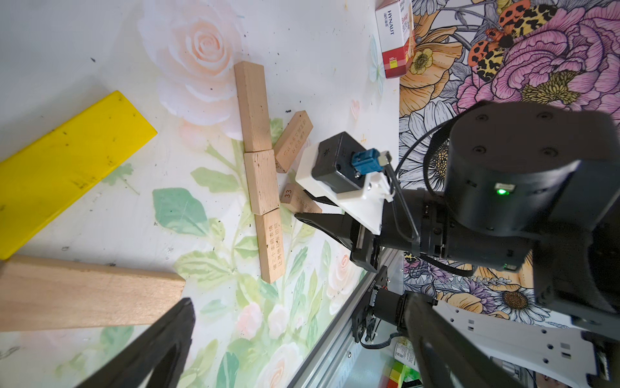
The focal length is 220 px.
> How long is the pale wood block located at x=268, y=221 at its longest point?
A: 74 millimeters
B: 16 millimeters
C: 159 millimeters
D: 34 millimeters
A
